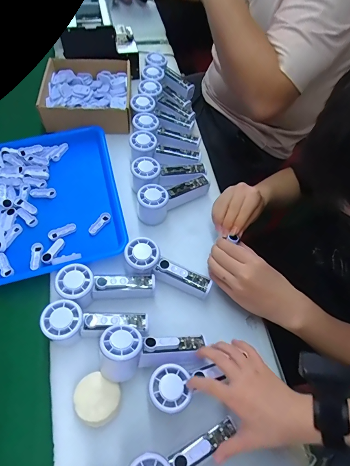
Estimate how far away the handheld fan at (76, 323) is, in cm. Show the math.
Edge pixels: (39, 322), (147, 322)
Actual size ≈ 16.3 cm
Size in the image = 147 - 39 = 108 px
Focal length ≈ 310 px
Depth = focal length * actual size / size in the image = 310 * 16.3 / 108 = 46.8 cm
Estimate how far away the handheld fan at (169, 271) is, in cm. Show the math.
Edge pixels: (124, 249), (211, 283)
Actual size ≈ 15.9 cm
Size in the image = sqrt((211 - 124)^2 + (283 - 249)^2) = 93 px
Depth = focal length * actual size / size in the image = 310 * 15.9 / 93 = 53.0 cm
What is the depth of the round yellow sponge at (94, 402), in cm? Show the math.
Edge pixels: (97, 371), (97, 427)
Actual size ≈ 7.8 cm
Size in the image = 427 - 371 = 56 px
Depth = focal length * actual size / size in the image = 310 * 7.8 / 56 = 43.2 cm
